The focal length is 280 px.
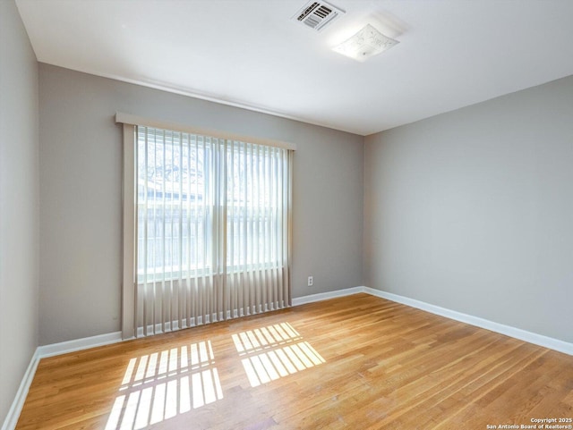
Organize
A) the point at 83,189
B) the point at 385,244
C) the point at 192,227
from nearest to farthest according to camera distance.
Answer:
the point at 83,189 < the point at 192,227 < the point at 385,244

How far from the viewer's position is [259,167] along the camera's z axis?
12.2 ft

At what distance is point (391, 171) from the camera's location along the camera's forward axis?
4.48 meters

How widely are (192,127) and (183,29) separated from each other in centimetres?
120

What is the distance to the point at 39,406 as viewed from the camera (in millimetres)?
1909

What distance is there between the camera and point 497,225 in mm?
3252

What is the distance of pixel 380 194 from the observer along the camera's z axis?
15.3ft

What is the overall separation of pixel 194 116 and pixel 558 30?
3.31 metres

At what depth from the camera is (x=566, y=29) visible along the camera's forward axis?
204 centimetres

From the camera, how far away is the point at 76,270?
2705mm

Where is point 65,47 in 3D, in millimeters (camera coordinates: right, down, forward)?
(-1849, -1403, 2357)

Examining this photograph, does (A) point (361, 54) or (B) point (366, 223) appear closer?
(A) point (361, 54)

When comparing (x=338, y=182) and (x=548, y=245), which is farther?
(x=338, y=182)

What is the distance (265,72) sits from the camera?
109 inches

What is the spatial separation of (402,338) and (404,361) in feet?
1.72

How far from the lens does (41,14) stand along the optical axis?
1973 mm

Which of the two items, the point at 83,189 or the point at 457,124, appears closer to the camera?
the point at 83,189

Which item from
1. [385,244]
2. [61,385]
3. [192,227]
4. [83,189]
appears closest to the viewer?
[61,385]

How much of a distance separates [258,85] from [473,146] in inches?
106

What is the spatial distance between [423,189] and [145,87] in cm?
376

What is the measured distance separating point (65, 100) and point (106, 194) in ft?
3.06

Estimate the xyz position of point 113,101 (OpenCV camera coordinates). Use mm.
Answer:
(-1769, -1161, 2873)

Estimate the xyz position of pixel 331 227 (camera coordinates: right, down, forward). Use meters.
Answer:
(0.72, 0.20, 4.51)
